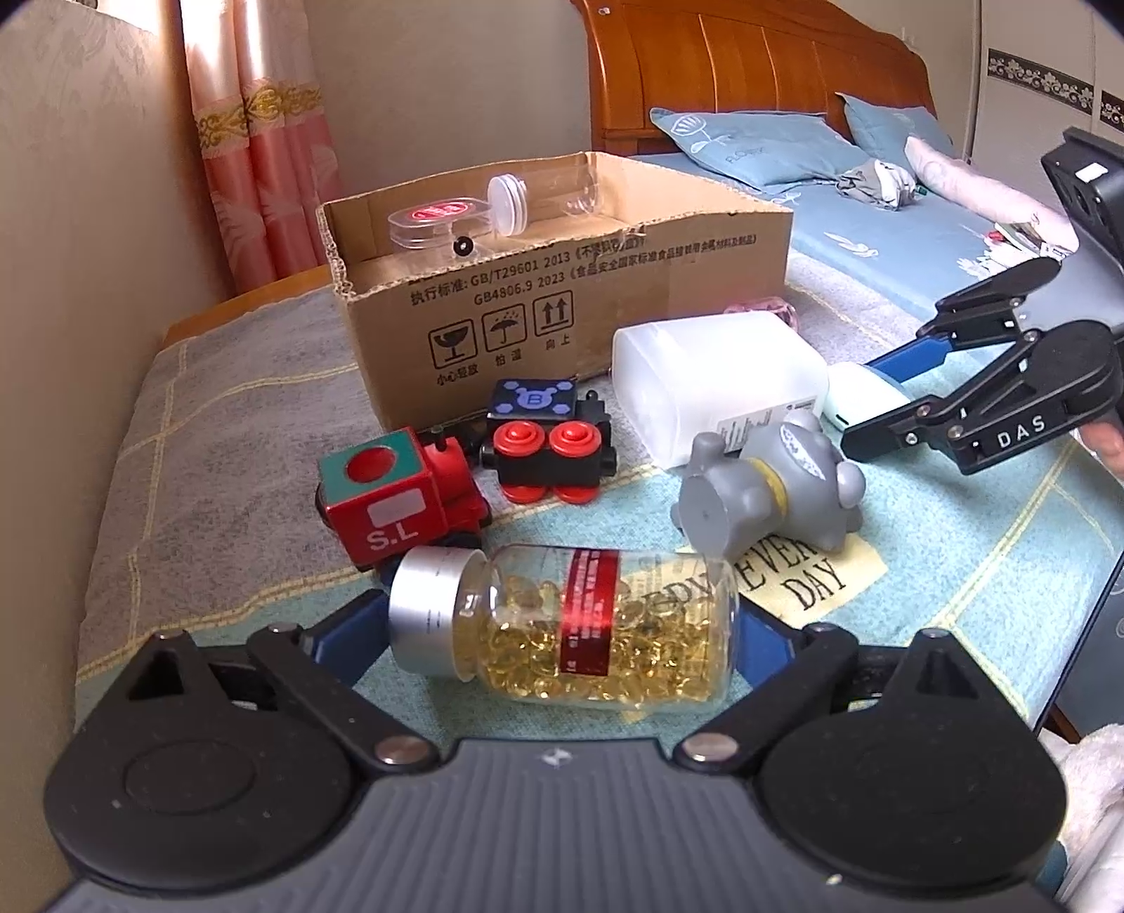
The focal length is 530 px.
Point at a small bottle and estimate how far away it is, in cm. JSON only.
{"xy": [606, 629], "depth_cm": 12.1}
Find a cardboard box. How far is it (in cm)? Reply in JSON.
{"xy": [669, 245], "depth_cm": 23.3}
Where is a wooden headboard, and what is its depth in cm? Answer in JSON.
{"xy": [681, 55], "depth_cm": 108.5}
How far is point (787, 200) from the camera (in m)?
0.928
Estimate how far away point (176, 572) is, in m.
0.184
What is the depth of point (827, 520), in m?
0.166
